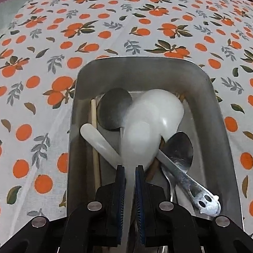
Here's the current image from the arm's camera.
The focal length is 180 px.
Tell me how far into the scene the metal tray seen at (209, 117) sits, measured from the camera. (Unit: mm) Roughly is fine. ~160 millimetres.
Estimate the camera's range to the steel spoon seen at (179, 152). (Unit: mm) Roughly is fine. ~151 millimetres.
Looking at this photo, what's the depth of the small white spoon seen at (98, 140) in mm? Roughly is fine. ~152 millimetres.
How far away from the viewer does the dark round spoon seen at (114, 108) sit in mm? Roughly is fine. ~183 millimetres.
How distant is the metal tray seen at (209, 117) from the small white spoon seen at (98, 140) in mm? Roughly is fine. ~105 millimetres.
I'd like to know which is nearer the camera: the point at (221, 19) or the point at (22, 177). The point at (22, 177).
